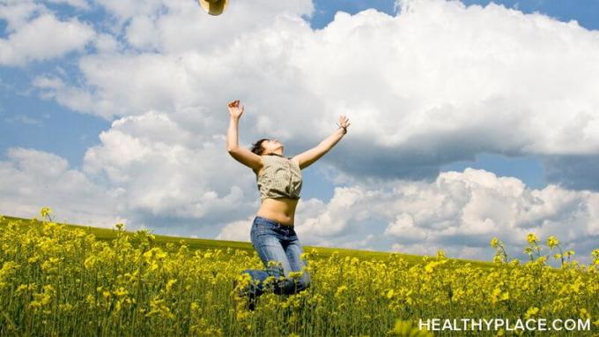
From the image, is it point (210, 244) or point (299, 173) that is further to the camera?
point (210, 244)

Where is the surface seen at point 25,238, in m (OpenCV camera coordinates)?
(-4.39, 1.12, 8.90)

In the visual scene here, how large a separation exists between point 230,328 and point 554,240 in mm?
4062

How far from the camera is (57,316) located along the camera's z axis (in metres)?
4.64

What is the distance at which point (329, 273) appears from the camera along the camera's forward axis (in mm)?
9320

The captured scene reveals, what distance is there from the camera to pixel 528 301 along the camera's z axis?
21.9 feet

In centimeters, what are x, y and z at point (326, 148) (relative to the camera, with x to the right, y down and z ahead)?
(35, -26, 721)

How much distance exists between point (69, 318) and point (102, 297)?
1.28 feet

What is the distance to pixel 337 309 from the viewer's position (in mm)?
6617

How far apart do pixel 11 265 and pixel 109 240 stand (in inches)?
831

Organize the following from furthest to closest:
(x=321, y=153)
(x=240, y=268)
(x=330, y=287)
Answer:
(x=240, y=268) → (x=330, y=287) → (x=321, y=153)

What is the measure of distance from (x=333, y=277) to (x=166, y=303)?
4266 mm

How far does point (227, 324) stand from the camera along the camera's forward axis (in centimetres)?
591

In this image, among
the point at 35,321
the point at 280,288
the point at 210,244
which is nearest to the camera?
the point at 35,321

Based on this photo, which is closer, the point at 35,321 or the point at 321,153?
the point at 35,321

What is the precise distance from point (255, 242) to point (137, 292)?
2.37 meters

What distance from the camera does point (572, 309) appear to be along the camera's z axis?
22.0 ft

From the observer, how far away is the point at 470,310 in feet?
20.2

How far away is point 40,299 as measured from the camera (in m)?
4.37

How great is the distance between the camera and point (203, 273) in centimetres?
859

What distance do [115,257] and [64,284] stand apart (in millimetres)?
2168

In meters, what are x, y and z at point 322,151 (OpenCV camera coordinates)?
(0.30, -0.22, 7.18)

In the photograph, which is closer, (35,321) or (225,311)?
(35,321)
